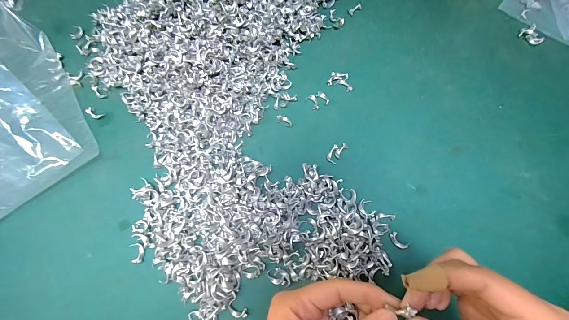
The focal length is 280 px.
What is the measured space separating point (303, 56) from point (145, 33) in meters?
0.19

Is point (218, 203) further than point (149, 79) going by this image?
No

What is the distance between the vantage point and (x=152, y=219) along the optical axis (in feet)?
0.93

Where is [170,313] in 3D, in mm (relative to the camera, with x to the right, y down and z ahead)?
(-107, 144, 258)

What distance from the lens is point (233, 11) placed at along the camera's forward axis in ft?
1.09

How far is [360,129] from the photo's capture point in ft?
1.05

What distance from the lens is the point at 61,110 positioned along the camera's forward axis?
0.32 m

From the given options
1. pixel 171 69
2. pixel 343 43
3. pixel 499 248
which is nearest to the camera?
pixel 499 248

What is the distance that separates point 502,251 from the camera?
275 mm

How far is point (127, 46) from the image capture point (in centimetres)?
33.5

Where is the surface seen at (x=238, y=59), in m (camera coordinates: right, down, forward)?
(-0.055, -0.121, 0.331)

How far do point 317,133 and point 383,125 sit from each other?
0.08 meters

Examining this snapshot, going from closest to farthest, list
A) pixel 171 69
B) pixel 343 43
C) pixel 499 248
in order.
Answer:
pixel 499 248
pixel 171 69
pixel 343 43

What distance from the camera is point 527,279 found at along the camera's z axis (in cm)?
26.6

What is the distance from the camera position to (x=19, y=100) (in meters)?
0.28

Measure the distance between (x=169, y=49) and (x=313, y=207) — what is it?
0.24 m

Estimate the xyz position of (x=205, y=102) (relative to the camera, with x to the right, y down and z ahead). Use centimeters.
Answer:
(-9.2, -6.8, 32.3)

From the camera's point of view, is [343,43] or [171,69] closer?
[171,69]

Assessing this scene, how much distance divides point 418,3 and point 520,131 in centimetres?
21.1

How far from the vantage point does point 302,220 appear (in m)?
0.28

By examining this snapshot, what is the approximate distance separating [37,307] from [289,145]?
290 mm

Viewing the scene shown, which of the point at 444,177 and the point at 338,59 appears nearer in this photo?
the point at 444,177

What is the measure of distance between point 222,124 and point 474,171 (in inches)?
11.08
